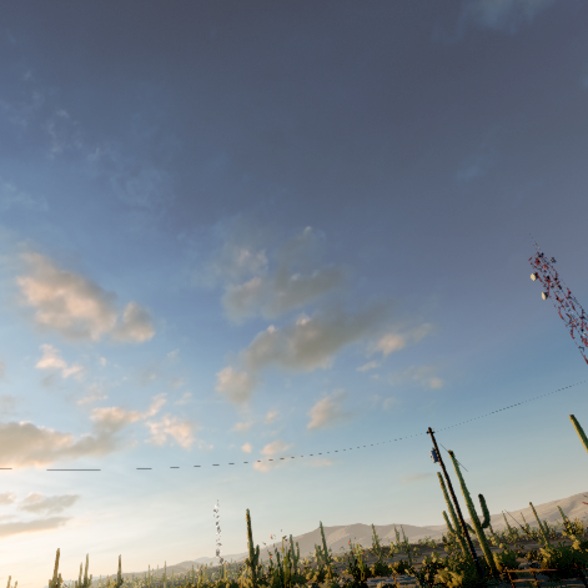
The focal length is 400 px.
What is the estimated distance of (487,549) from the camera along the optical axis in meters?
28.3

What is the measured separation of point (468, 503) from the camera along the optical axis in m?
30.3

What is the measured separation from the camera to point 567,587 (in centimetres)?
1896

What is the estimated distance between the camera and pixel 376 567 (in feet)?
175

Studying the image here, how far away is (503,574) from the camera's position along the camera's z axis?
23.4m

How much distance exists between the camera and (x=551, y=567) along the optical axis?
21.9 m
